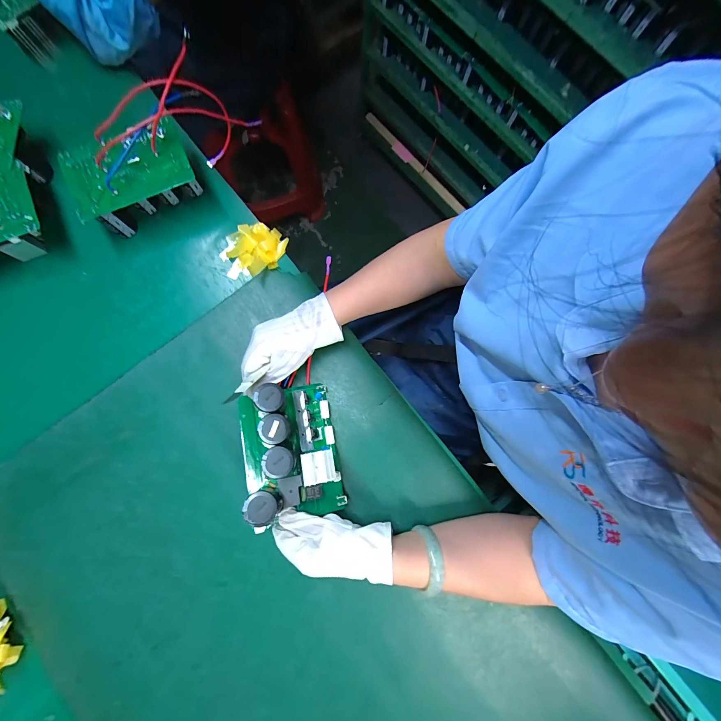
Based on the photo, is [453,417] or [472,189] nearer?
[453,417]

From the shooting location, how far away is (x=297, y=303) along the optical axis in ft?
1.455

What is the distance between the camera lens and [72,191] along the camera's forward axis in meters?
0.406

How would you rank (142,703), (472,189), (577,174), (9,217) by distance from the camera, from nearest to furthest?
(577,174), (142,703), (9,217), (472,189)

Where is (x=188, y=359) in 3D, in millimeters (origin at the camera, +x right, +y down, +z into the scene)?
(-238, -1, 429)

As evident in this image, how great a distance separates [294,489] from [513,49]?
1.039m

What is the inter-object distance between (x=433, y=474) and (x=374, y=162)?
1.235 m

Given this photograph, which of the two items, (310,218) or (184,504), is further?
(310,218)

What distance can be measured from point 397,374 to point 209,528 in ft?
1.086

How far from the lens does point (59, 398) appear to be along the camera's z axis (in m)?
0.423

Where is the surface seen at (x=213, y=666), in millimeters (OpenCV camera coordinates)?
(-175, 363, 369)

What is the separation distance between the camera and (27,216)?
400 millimetres

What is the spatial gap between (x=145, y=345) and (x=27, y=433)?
18.4 cm

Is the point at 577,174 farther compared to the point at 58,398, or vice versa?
the point at 58,398

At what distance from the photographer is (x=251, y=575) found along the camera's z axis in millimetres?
385

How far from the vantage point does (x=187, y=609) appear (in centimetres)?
37.5

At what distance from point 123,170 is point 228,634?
23.82 inches

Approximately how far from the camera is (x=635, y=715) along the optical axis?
0.378 m

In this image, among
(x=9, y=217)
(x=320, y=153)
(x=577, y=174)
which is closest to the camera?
(x=577, y=174)

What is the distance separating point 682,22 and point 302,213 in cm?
103.0

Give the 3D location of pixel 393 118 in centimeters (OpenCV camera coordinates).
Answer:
(11.2, -82.7, 106.0)

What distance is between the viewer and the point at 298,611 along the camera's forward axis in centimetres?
38.1

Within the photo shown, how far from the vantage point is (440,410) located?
0.477m
